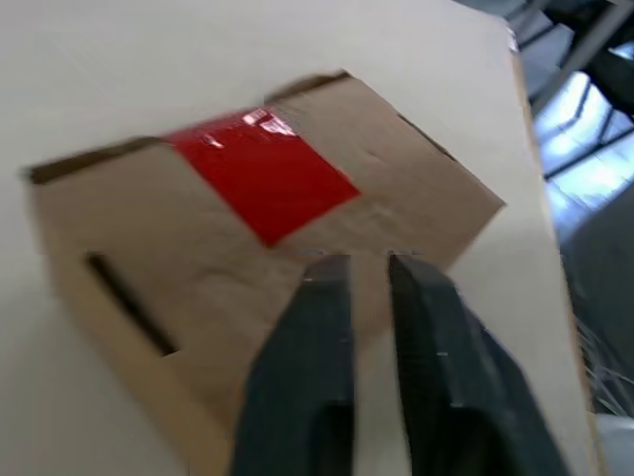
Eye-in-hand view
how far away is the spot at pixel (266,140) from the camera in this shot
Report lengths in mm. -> 162
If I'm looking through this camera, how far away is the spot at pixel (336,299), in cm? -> 7.3
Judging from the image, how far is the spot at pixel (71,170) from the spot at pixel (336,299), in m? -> 0.094
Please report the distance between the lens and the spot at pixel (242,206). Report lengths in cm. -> 13.7
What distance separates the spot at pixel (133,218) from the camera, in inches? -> 4.9
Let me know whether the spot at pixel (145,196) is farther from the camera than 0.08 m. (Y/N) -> Y
